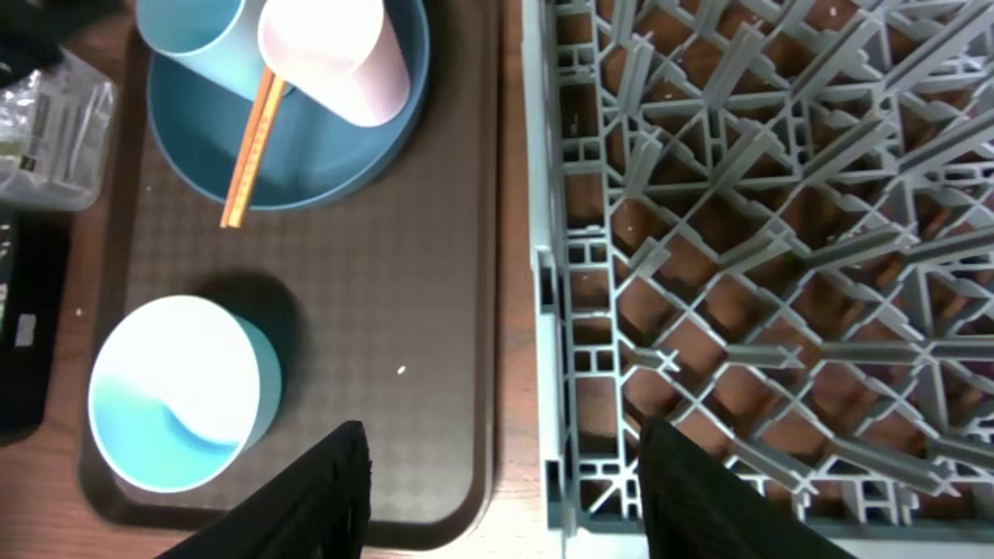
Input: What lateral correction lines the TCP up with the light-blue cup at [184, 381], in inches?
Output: left by 8.7
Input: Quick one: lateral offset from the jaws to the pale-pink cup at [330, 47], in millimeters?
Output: left by 101
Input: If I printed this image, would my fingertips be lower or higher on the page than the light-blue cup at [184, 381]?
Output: lower
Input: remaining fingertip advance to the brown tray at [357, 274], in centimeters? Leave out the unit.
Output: 24.9
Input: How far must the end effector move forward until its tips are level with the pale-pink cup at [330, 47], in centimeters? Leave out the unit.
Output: 26.5
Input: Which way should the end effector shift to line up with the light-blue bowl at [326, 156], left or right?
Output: left
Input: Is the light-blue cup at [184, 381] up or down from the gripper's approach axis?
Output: down
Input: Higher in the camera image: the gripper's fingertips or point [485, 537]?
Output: the gripper's fingertips
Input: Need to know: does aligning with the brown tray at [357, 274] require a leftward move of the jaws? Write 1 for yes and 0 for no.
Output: 1
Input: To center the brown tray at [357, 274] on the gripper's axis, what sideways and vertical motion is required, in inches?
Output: left by 3.8, down by 2.9
